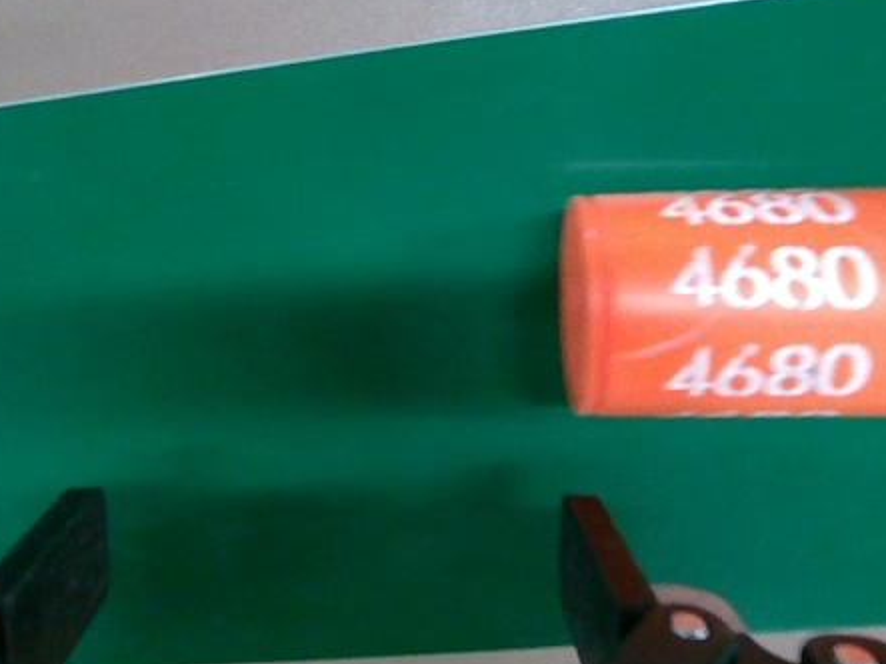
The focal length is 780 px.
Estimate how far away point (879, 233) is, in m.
0.142
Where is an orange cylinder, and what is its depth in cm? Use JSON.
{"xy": [749, 301], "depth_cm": 14.0}
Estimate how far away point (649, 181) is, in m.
0.177
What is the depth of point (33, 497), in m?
0.201
